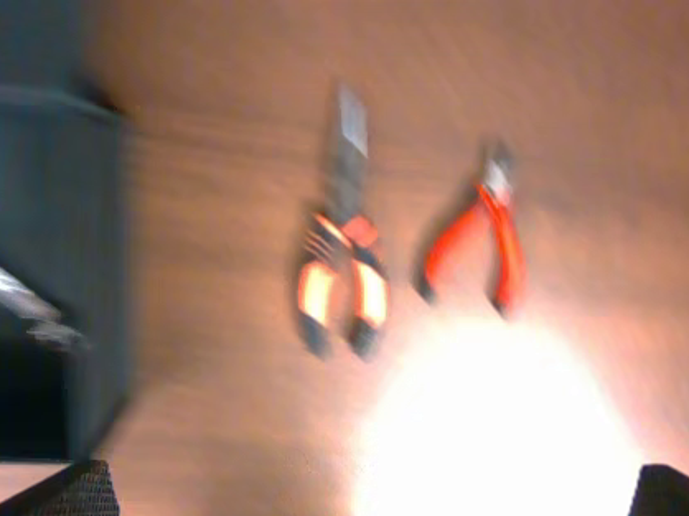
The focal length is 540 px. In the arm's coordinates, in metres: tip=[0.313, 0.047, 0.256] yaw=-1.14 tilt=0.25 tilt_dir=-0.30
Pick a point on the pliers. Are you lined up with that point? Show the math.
Pliers: at (342, 233)
Going straight down, the gripper lands at: (307, 250)
Gap right in the image ≈ 0.022 m
Gap up in the image ≈ 0.012 m
Image right, in the arm's axes = (cos(yaw), sin(yaw)) = (cos(-1.14), sin(-1.14)) = (0.418, -0.909)
Image up, in the arm's axes = (-sin(yaw), cos(yaw)) = (0.909, 0.418)
Move = gap right × image right + gap up × image up = 0.022 × (0.418, -0.909) + 0.012 × (0.909, 0.418) = (0.020, -0.015) m
Target = tip + move = (0.313, 0.047) + (0.020, -0.015) = (0.333, 0.032) m
Length of the move = √(0.020² + (-0.015)²) = 0.025 m
Lined up (within 0.02 m)? 0.025 ≥ 0.02, so no
